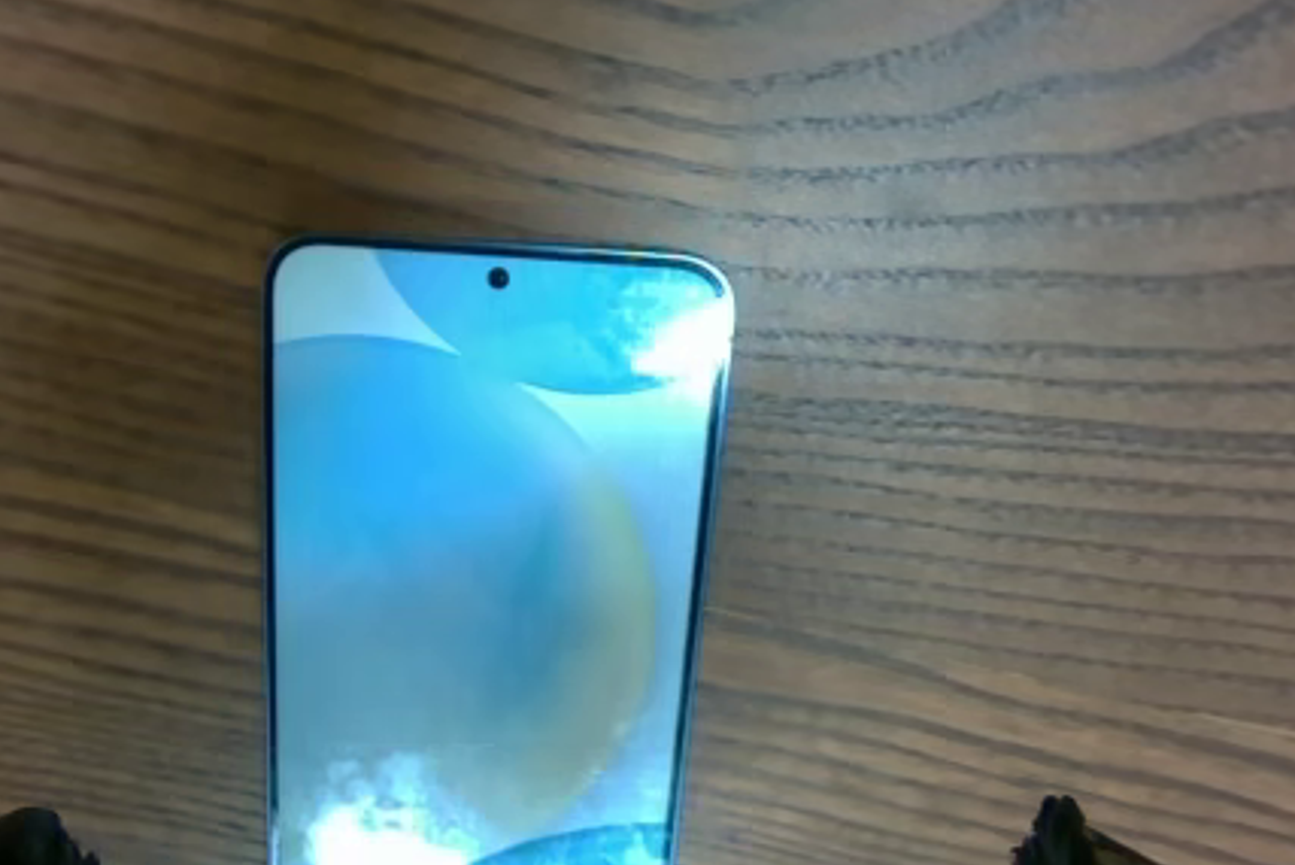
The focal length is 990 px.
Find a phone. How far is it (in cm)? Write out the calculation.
Pixel: (492, 368)
Opposite edges: (269, 643), (696, 659)
Size in the image = sqrt((696 - 269)^2 + (659 - 643)^2) = 427 px
Real size: about 7.4 cm
Distance from the camera = focal length * real size / size in the image = 990 * 7.4 / 427 = 17.2 cm
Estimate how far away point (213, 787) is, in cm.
18.9
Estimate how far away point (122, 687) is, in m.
0.183
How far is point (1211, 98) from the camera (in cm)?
15.9
